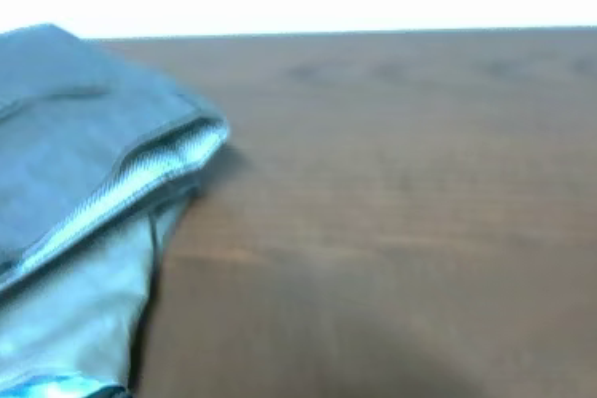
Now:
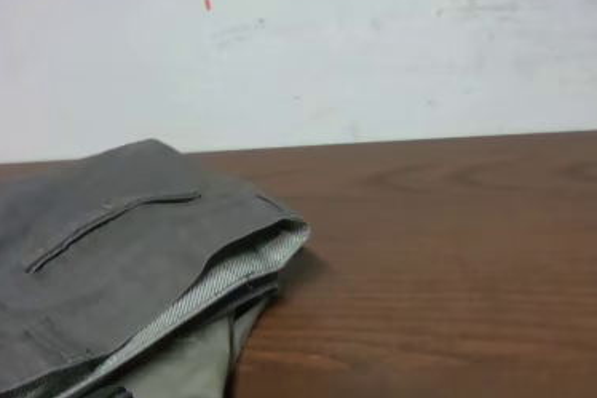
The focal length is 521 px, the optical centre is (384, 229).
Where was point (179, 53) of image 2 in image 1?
out of view
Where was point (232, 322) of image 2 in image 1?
[153, 220]
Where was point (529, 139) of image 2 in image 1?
[453, 35]
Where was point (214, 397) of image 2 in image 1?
[140, 292]
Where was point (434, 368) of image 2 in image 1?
[353, 260]
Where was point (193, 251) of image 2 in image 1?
[106, 149]
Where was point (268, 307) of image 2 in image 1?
[191, 205]
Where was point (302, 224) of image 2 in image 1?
[221, 122]
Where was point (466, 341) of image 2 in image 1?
[383, 235]
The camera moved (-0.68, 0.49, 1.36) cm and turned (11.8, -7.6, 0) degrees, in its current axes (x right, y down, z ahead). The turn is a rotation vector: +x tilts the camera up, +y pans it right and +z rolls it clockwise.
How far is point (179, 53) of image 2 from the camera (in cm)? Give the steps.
In image 1: out of view, so can't triangulate
Depth by eye ≈ 56.7 cm
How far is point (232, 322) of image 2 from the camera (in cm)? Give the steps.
In image 1: (153, 220)
Lens distortion: small
Without the rotation = (153, 220) rotated by (-11.8, 7.6, 0) degrees = (229, 326)
Disparity in y = 326 − 322 = 4 px, too small to triangulate
Depth by eye ≈ 33.6 cm
